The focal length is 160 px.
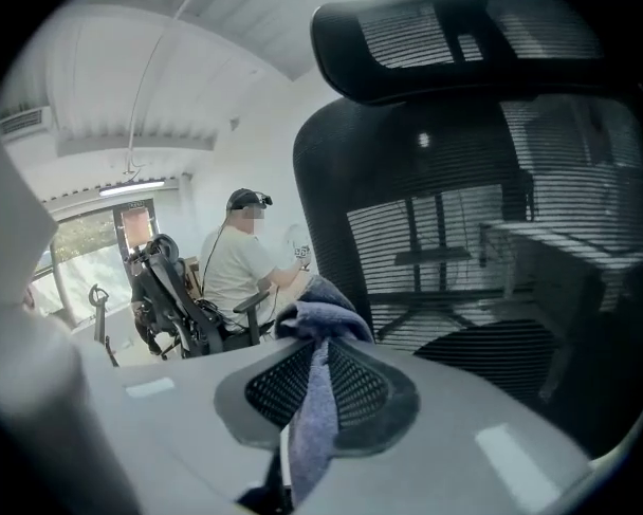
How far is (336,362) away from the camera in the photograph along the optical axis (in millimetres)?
88

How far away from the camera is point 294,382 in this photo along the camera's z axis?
0.260ft

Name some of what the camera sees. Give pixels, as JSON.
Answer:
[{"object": "bluish cloth", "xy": [317, 307]}, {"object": "headrest", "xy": [461, 37]}, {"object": "mesh backrest", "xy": [453, 233]}]

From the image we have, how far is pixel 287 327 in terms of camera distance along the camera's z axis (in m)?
0.10

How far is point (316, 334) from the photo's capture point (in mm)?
97
